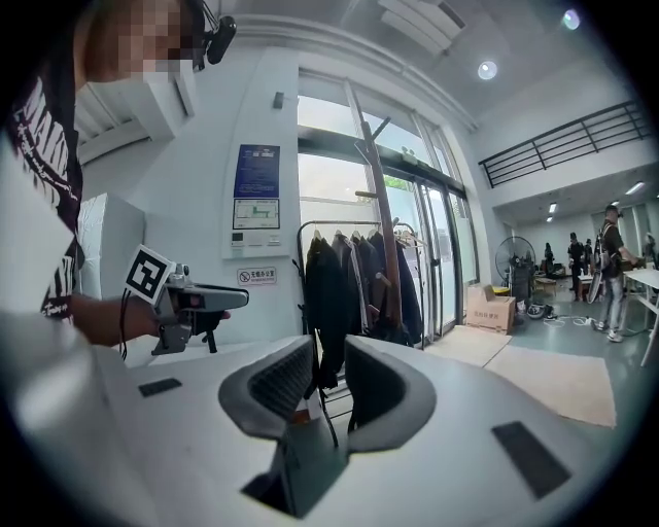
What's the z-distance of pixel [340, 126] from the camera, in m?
1.644 m.

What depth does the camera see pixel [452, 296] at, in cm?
212.3 cm.

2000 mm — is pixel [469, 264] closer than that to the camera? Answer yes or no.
No.

